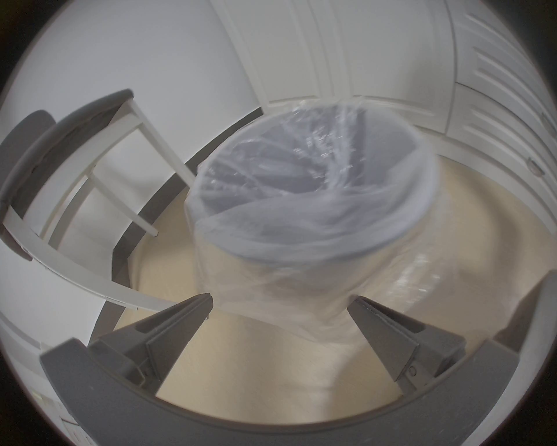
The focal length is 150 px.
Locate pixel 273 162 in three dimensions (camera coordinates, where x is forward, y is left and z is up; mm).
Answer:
(203, 6, 86)

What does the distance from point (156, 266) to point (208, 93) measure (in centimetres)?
86.5

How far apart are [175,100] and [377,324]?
3.092 feet

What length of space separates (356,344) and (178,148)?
37.75 inches

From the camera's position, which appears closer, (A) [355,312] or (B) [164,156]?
(A) [355,312]

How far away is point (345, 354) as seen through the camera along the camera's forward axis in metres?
0.190

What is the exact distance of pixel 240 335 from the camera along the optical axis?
26.0 centimetres

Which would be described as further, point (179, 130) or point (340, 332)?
point (179, 130)

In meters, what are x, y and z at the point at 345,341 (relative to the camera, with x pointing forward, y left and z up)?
(0.203, -0.117, -0.203)

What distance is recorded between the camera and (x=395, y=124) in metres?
0.116

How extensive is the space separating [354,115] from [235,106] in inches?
34.65

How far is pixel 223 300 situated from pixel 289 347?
0.581 ft

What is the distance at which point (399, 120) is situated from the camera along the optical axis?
0.111 meters

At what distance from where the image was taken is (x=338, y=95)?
1.367ft

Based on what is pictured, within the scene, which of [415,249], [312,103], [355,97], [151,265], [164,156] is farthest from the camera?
[151,265]

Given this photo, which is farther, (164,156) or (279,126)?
(164,156)

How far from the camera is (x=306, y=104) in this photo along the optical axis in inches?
7.22

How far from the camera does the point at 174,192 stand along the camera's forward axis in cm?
68.5

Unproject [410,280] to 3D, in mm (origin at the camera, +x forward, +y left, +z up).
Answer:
(216, -252, -109)

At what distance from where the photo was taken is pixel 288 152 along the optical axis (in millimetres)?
207

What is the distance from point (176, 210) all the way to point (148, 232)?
168 mm

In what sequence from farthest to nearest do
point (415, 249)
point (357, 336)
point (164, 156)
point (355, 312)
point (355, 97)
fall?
point (355, 97) → point (164, 156) → point (415, 249) → point (357, 336) → point (355, 312)

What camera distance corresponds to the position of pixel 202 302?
3.12 inches
